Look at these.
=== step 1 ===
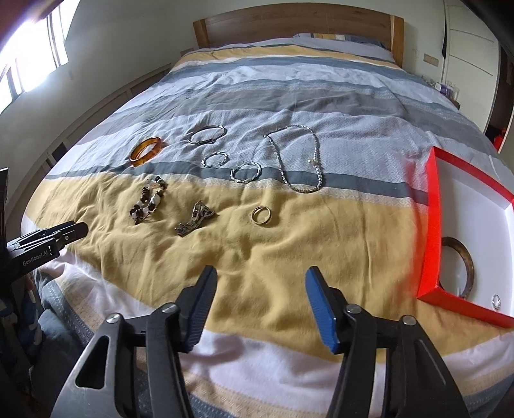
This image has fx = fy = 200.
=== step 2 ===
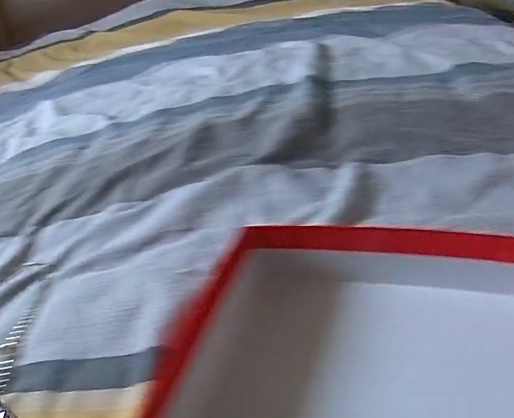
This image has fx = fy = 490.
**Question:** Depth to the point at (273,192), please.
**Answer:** Around 36.6 centimeters.

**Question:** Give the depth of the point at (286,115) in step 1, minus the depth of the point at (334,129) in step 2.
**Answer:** -13.2 centimeters.

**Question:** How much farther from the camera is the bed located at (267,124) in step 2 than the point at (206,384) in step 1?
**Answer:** 39.1 centimeters.

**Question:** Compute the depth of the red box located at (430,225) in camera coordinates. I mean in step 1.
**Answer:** Around 15.6 centimeters.

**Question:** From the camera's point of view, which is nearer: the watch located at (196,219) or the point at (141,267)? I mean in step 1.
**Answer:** The point at (141,267).

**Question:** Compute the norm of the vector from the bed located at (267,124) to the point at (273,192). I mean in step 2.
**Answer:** Around 15.4 centimeters.

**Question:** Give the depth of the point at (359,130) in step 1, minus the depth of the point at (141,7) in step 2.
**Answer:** -120.2 centimeters.

